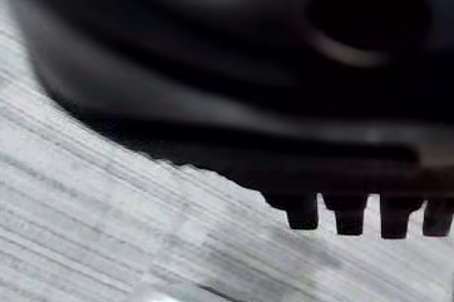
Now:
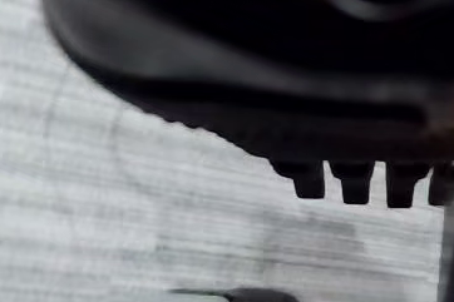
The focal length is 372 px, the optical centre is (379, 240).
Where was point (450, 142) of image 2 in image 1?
on the gripper
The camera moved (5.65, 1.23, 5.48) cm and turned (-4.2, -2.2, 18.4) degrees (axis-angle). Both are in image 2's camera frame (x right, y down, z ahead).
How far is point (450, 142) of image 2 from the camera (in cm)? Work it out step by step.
Same point in image 1: it moves with the camera, so can't triangulate
Depth ~ 6.5 cm
